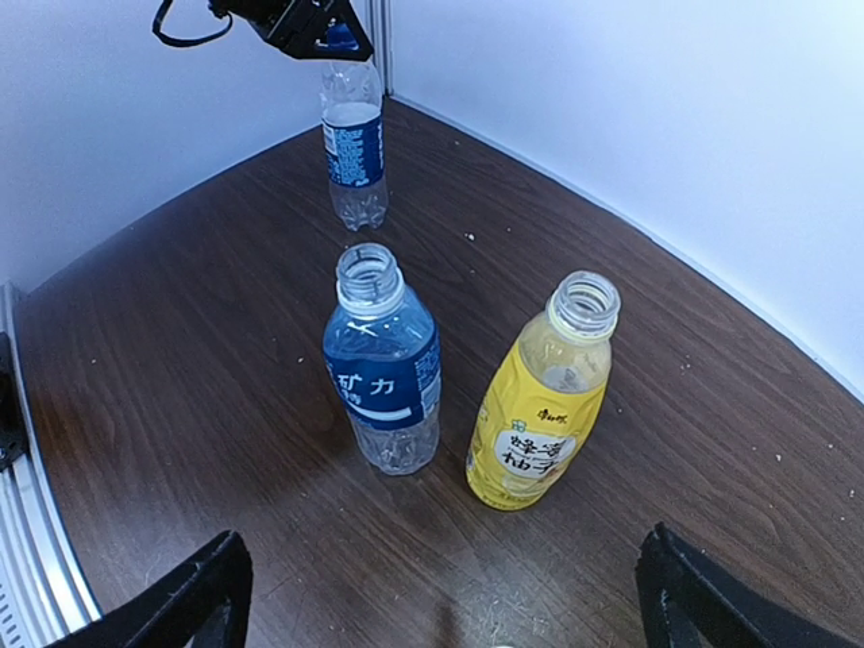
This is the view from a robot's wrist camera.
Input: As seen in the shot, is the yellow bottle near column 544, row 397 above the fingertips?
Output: Yes.
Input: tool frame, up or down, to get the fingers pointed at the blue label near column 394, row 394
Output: Move down.
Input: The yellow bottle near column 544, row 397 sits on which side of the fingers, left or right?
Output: For the yellow bottle near column 544, row 397, it's right.
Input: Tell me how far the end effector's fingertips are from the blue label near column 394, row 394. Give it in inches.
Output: Distance is 5.8 inches.
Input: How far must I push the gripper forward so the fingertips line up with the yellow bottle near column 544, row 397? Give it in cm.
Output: Around 11.5 centimetres forward.
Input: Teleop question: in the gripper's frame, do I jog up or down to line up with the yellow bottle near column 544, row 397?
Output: Move the gripper down.
